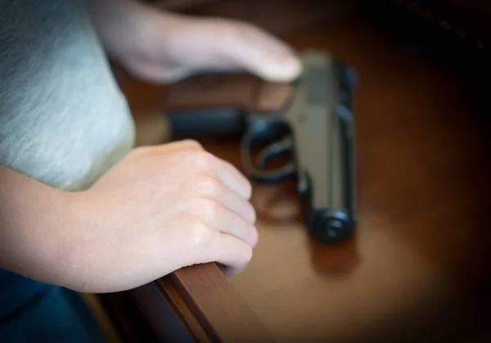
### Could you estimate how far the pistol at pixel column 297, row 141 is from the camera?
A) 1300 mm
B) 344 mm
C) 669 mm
C) 669 mm

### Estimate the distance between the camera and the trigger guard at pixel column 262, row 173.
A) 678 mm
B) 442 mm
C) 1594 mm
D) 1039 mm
A) 678 mm

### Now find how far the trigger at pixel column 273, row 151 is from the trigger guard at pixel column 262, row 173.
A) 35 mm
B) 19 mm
B) 19 mm

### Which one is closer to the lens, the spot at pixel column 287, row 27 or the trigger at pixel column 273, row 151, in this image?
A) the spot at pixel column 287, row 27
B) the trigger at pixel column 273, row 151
B) the trigger at pixel column 273, row 151

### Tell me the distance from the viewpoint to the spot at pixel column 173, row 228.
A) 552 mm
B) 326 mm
A) 552 mm

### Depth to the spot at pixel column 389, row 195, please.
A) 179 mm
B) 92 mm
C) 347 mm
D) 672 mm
D) 672 mm

